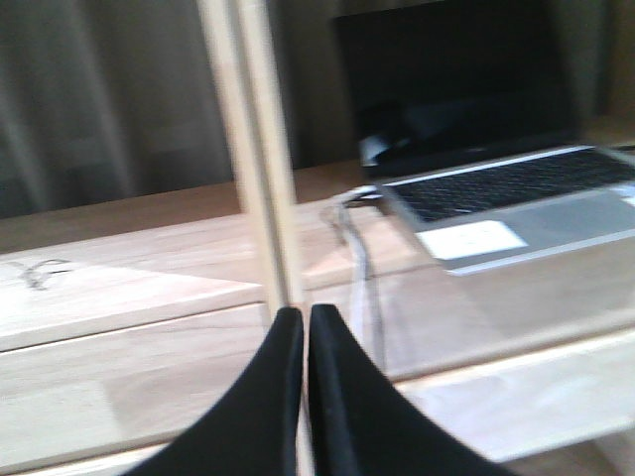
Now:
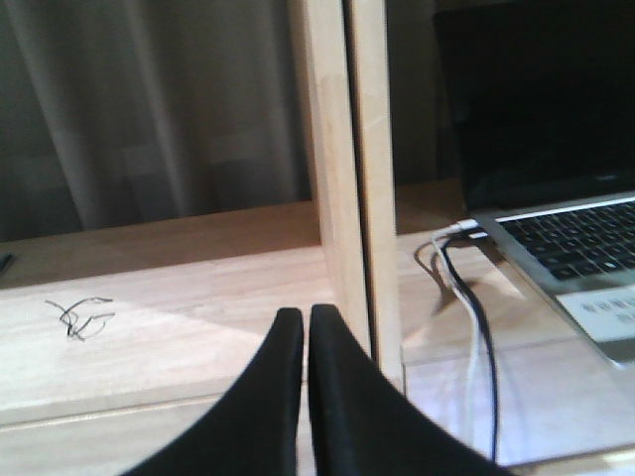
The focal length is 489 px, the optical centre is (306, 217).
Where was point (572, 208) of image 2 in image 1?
[447, 174]
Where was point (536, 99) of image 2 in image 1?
[418, 88]
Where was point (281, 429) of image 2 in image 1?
on the gripper
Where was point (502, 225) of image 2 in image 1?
[387, 188]
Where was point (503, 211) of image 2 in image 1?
[393, 178]
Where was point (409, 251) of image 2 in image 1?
[316, 212]
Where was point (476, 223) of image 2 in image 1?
[373, 188]
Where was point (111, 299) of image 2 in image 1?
[67, 260]
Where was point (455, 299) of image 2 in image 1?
[349, 243]
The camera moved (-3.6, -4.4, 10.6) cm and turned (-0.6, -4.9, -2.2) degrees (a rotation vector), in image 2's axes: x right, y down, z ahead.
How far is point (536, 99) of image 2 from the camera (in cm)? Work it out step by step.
Match in image 1: (418, 88)
Lens distortion: small
Without the rotation = (418, 88) rotated by (0.6, 4.9, 2.2) degrees = (469, 85)
Disparity in x = 469 - 536 = -67 px
Pixels from centre = 469 - 306 = 163 px
Depth = (focal length × move right - pixels from centre × move ahead) / disparity = (489 × (-3.6) - 163 × 10.6) / (-67) = (-1760.4 - 1727.8) / (-67) = -3488.2 / (-67) = 52.1 cm
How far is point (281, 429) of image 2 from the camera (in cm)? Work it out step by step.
Match in image 1: it moves with the camera, so can't triangulate
Estimated depth ≈ 6.9 cm
